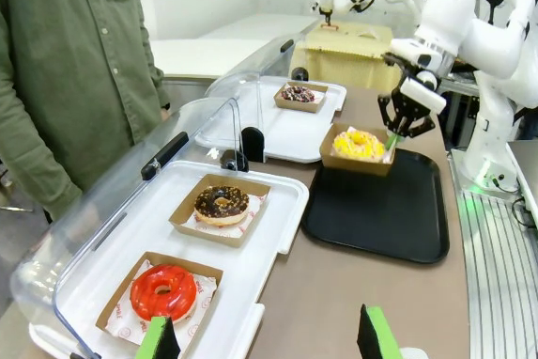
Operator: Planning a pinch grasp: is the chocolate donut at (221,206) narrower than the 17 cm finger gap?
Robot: yes
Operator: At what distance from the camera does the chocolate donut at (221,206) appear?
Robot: 57.3 cm
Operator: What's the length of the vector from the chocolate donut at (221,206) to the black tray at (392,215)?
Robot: 31.0 cm
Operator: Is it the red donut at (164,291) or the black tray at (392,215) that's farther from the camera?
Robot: the black tray
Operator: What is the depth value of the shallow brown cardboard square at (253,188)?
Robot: 62.2 cm
